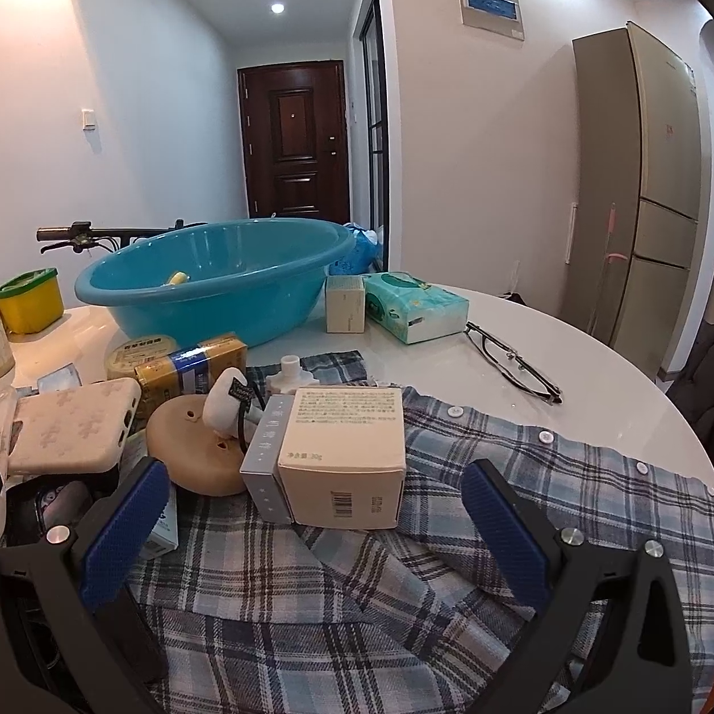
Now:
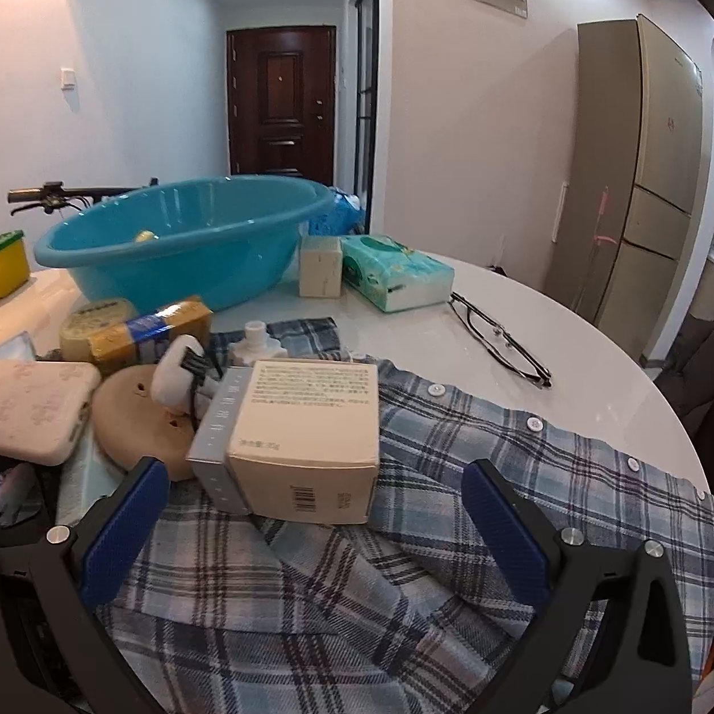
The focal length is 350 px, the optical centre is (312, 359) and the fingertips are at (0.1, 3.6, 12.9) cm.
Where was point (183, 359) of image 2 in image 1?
[231, 388]
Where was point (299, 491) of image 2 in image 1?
[338, 496]
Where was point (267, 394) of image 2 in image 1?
[308, 415]
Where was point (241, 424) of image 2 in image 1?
[287, 440]
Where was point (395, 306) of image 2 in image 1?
[415, 338]
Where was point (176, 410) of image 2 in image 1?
[225, 434]
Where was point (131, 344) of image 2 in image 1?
[174, 374]
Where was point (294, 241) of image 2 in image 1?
[320, 281]
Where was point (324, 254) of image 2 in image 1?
[348, 292]
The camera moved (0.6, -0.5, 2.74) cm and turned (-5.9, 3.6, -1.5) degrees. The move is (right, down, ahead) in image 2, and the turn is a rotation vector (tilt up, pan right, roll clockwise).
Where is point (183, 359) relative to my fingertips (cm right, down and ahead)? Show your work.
Same point in image 1: (231, 388)
Lens distortion: too large to triangulate
Depth by eye ≈ 17.4 cm
Right of the camera ≈ -6.7 cm
Down from the camera ≈ 0.0 cm
Offset = (right, down, depth) − fingertips = (-6.7, 0.0, 17.4) − (0.1, 3.6, 12.9) = (-6.8, -3.6, 4.5) cm
Between the fingers? no
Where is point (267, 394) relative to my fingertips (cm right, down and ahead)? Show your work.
Same point in image 1: (308, 415)
Lens distortion: small
With the camera's turn undone = (308, 415) rotated by (5.9, -3.6, 1.5) degrees = (285, 378)
Disparity in x = 285 − 267 = 18 px
Pixels from centre = 285 − 312 = -27 px
Depth = (focal length × move right − pixels from centre × move ahead) ÷ disparity = (350 × 0.6 − (-27) × 2.74) ÷ 18 = (210 − (-73.98)) ÷ 18 = 283.98 ÷ 18 = 15.8 cm
Right of the camera = (x − centre x) × depth ÷ focal length = (267 − 312) × 15.8 ÷ 350 = -2.0 cm
Down from the camera = (y − centre y) × depth ÷ focal length = (394 − 359) × 15.8 ÷ 350 = 1.6 cm
Offset = (right, down, depth) − fingertips = (-2.0, 1.6, 15.8) − (0.1, 3.6, 12.9) = (-2.1, -2.0, 2.9) cm
Between the fingers? no
